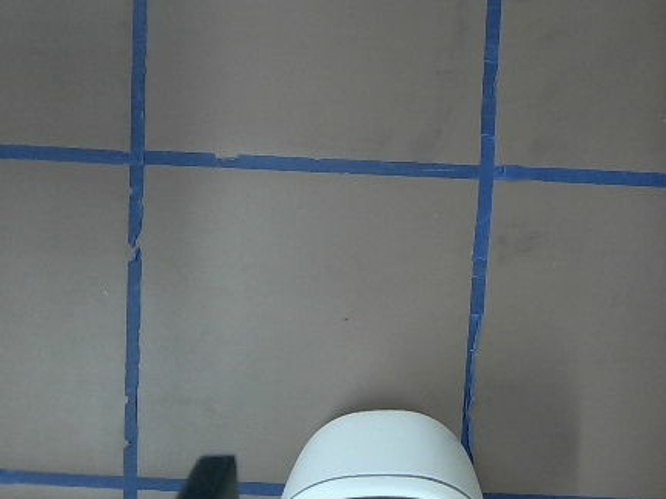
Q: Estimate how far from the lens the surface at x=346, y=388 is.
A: 0.520m.
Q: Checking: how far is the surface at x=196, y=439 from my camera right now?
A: 0.538m.
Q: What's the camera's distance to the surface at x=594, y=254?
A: 0.488m.
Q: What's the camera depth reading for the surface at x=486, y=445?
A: 0.517m.
